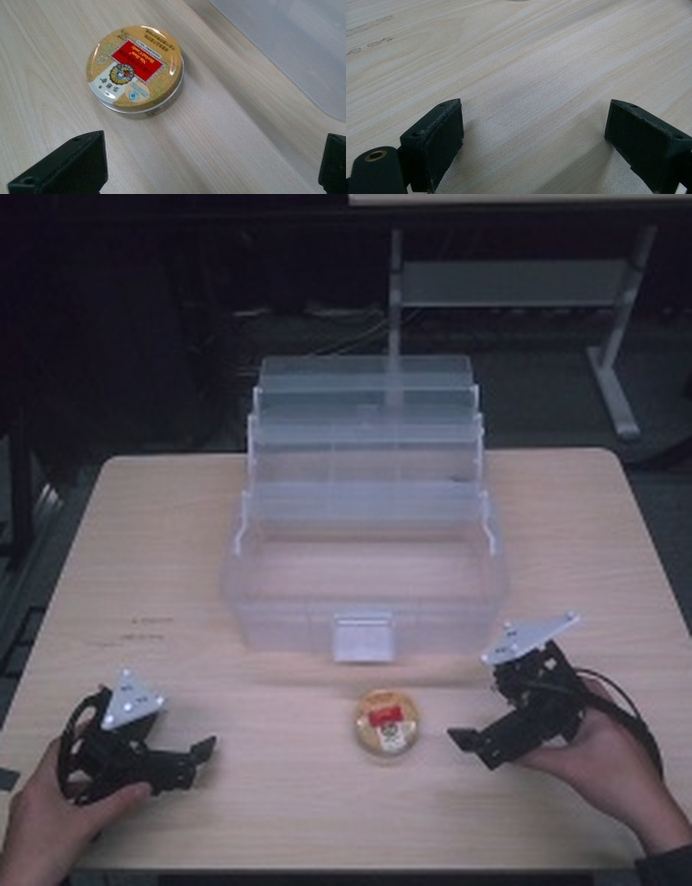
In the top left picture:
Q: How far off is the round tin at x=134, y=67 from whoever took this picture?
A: Its depth is about 15.8 cm.
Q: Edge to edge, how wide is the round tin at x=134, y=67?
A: roughly 7.0 cm
